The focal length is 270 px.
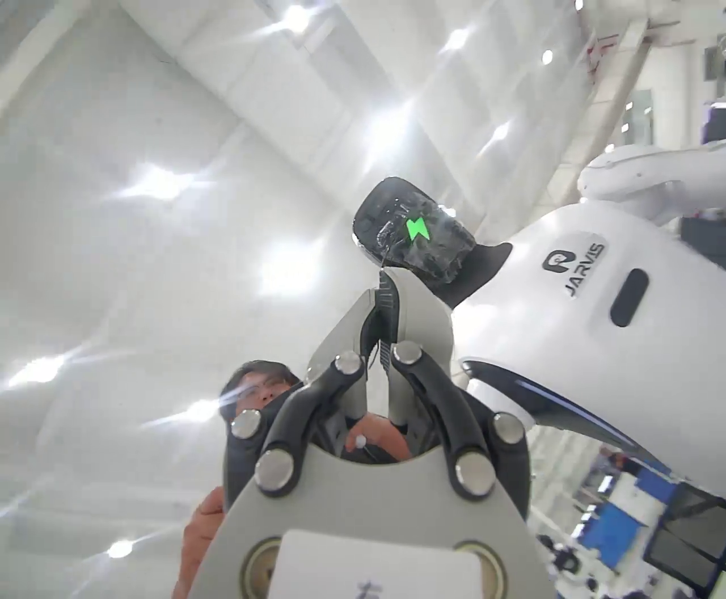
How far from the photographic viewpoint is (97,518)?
10.503ft

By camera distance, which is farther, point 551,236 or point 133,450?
point 133,450

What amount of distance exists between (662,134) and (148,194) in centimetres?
696.2

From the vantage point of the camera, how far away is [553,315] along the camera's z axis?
0.962ft

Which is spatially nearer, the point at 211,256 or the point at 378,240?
the point at 378,240

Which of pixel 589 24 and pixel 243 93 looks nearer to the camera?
pixel 243 93

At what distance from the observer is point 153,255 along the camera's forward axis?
9.475ft

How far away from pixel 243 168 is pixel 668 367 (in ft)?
11.746

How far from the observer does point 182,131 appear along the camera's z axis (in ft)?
9.015

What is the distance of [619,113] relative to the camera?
4277mm

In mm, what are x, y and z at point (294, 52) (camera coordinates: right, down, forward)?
(-867, -2593, 2883)

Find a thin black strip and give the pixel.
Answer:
[371, 343]

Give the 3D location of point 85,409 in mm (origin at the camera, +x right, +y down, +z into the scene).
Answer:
(-3420, 1448, 2922)

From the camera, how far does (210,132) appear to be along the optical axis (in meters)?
2.842

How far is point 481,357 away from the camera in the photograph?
358 mm

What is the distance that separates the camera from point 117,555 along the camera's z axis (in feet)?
10.935

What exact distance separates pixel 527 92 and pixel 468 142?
1.402 metres

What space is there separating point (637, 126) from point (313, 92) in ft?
16.985
